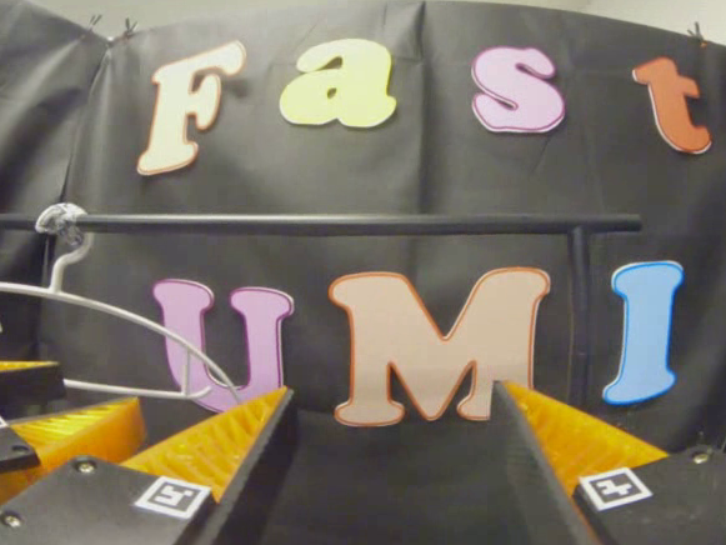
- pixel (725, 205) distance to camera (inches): 21.6
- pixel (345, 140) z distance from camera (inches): 27.7
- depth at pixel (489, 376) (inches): 23.3
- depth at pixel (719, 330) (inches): 21.0
